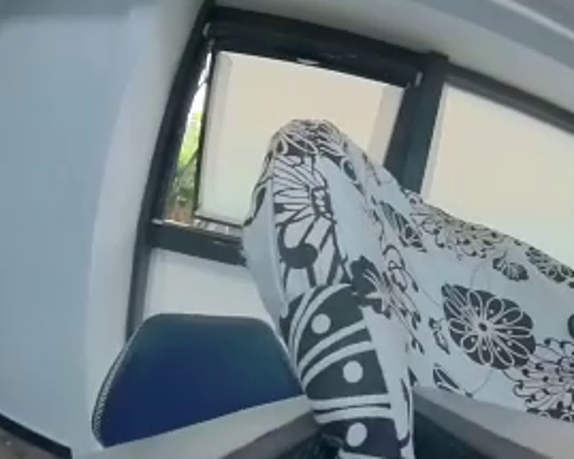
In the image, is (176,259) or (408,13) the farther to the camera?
(176,259)

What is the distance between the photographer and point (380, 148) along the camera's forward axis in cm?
110.1

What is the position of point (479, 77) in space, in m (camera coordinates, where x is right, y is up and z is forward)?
(0.698, 0.588, 1.002)

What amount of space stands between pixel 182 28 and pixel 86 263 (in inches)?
31.35

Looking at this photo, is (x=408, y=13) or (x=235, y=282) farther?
(x=235, y=282)

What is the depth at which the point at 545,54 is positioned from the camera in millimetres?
756

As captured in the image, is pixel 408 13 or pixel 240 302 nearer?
pixel 408 13

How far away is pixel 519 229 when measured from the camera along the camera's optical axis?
1022 millimetres

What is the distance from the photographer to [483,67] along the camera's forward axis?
0.968 m

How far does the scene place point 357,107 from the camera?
109.7 centimetres

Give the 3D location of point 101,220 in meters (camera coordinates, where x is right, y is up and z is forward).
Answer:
(-0.536, 0.024, 0.911)

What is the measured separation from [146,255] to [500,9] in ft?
4.763

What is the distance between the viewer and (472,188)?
3.379ft

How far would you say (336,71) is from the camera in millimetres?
1079

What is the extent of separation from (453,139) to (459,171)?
0.120 m

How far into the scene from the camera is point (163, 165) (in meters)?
1.114

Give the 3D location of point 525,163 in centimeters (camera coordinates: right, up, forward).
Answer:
(90.2, 26.4, 99.9)

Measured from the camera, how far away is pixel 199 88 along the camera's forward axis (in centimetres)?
113.7

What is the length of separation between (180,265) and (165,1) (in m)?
0.870

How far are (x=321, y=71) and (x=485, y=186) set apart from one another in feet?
2.432

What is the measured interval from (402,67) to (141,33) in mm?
833
